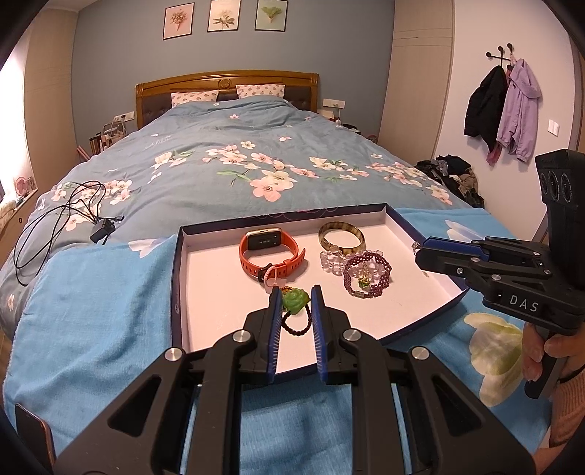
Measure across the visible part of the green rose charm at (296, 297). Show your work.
True span: about 1.5 cm
Edge pixels: (296, 288), (296, 314)
Apparent span = 314 - 288 = 26 px
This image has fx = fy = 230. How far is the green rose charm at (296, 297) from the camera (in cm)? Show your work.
Depth = focal length * true span / apparent span = 230 * 1.5 / 26 = 13.3 cm
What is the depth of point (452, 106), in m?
1.315
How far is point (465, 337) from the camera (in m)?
0.176
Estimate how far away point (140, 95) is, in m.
1.451
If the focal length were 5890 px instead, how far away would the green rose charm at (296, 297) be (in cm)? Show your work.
Depth = focal length * true span / apparent span = 5890 * 1.5 / 26 = 339.8 cm
